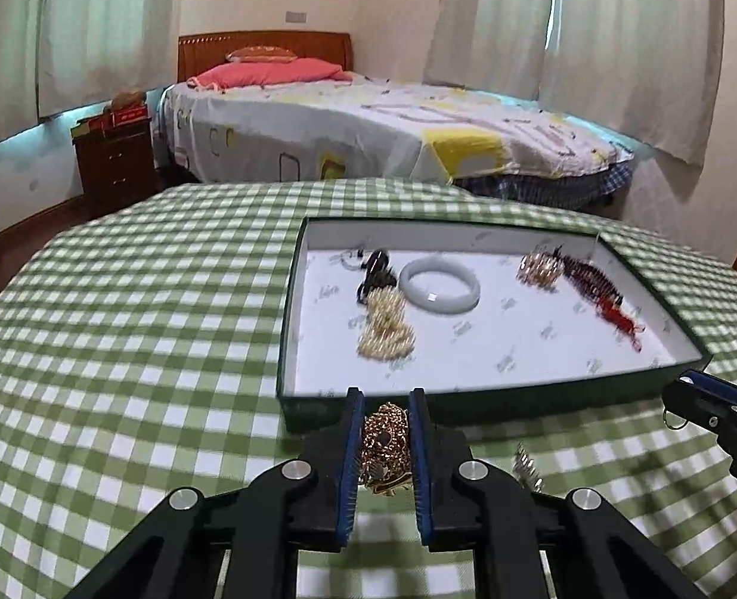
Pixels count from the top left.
Q1. which one closer to camera, the point at <197, 71> or the point at <144, 496>?
A1. The point at <144, 496>.

Q2. What's the camera depth reading for the point at <411, 517>?
A2. 154 millimetres.

Q3. Depth comparison between the point at <481, 55> and the point at <643, 128>: which is farther?
A3. The point at <481, 55>.

Q4. The point at <694, 223> — depth?
A4. 1176 millimetres.

Q5. Under 470 millimetres from the camera, the point at <603, 171>? True or false?
A5. False.

Q6. Find the real distance, not the image one, between the point at <197, 71> and the point at <481, 55>.
A6. 1714 millimetres.

Q7. Give an estimate of the distance between the point at <144, 496> and the point at <411, 517>.
A7. 139 millimetres.

